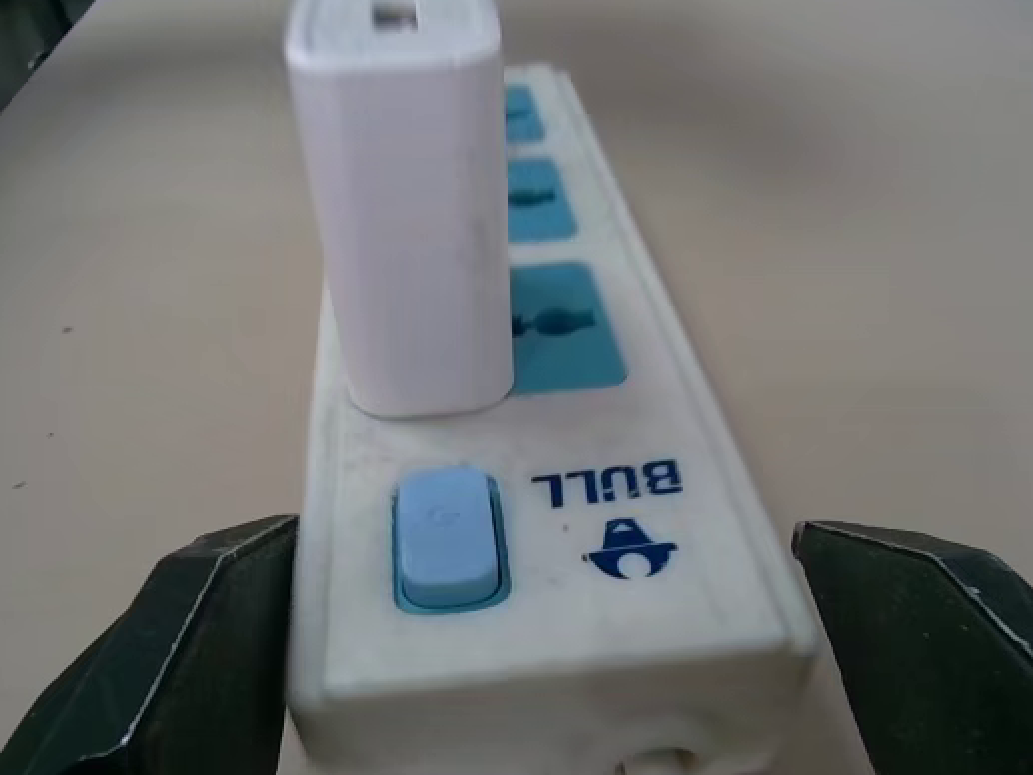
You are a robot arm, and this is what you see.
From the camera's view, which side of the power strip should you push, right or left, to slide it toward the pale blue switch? Right.
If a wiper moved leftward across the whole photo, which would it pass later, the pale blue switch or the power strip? The pale blue switch.
